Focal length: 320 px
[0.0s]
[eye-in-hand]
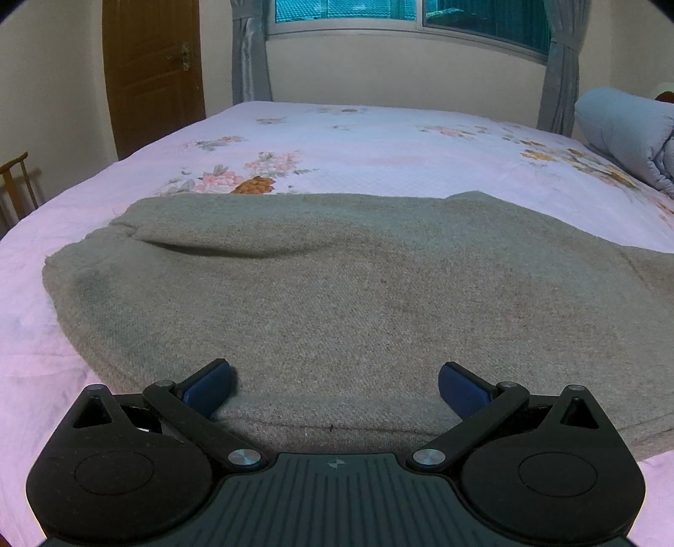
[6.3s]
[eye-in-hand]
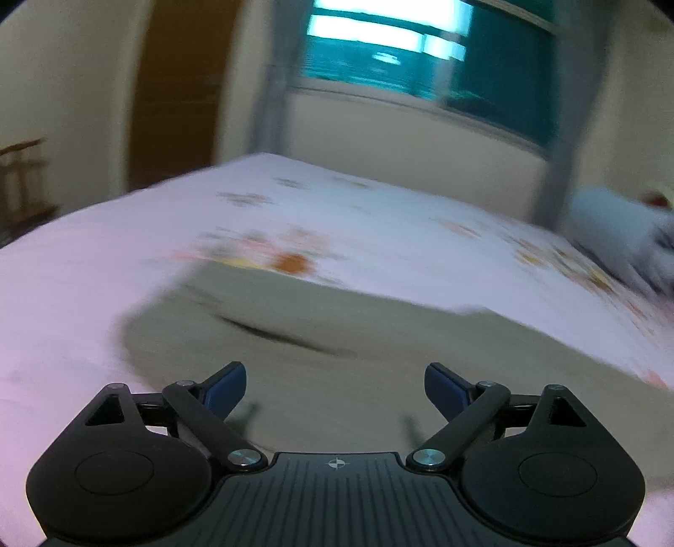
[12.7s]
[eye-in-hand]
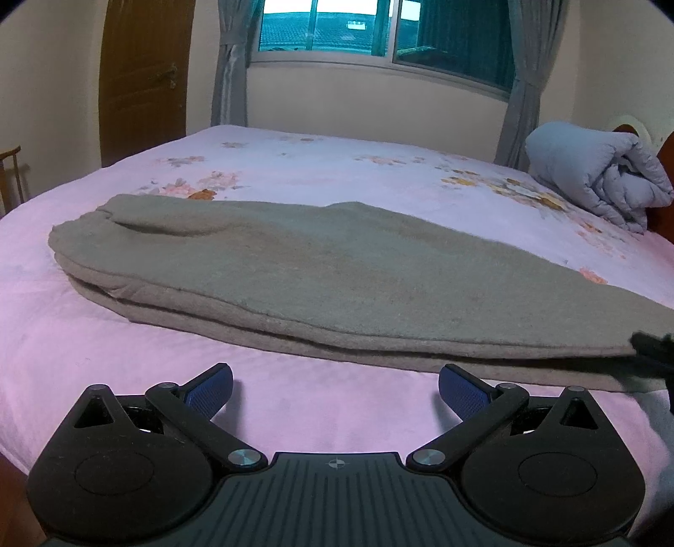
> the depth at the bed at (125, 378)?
About 0.149 metres
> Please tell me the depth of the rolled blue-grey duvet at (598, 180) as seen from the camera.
About 0.711 metres
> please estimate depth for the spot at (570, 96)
About 1.289 metres
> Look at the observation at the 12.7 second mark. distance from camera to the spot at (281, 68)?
About 1.451 metres
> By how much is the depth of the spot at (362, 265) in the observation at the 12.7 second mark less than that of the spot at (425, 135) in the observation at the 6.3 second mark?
1.285 metres
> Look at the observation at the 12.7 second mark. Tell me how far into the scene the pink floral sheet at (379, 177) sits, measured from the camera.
About 0.609 metres
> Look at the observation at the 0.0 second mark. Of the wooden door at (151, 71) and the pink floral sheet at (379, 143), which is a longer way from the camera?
The wooden door
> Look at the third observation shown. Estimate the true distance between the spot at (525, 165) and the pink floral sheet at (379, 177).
About 1.420 metres
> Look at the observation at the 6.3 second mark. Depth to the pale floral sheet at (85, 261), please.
About 0.291 metres
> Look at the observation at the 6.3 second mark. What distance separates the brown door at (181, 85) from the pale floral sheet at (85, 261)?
About 1.881 metres
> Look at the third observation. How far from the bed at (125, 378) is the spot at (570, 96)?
About 2.339 metres
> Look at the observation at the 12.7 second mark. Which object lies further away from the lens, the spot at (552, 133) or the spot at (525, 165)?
The spot at (525, 165)
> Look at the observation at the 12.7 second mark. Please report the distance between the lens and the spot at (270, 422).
About 0.145 metres
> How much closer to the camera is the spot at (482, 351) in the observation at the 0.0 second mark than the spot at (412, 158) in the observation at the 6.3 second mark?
1.452 metres
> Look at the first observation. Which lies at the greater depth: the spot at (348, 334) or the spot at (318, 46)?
The spot at (318, 46)
